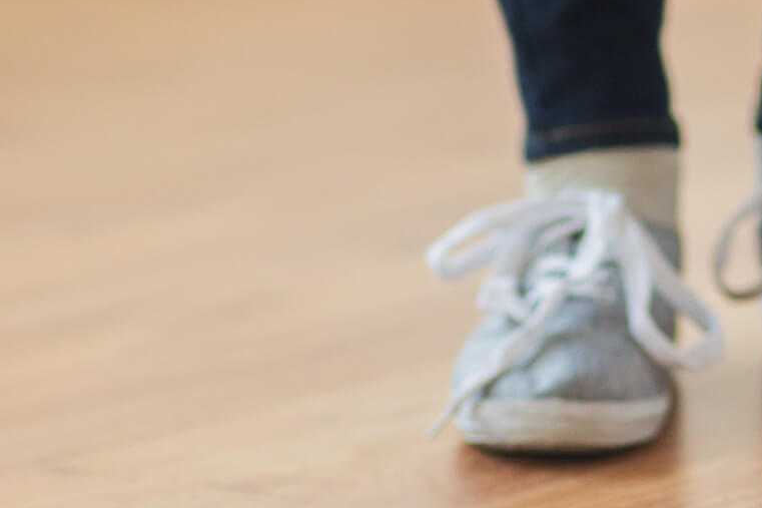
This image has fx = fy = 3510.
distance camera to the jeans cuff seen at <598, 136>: 1.6 meters
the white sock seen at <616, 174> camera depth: 1.6 meters
